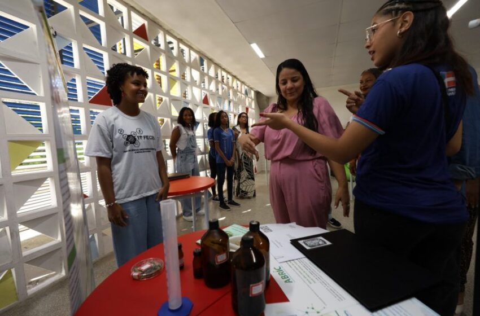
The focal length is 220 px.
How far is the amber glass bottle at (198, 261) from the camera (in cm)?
67.0
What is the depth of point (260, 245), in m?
0.63
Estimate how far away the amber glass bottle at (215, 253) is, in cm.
62.1
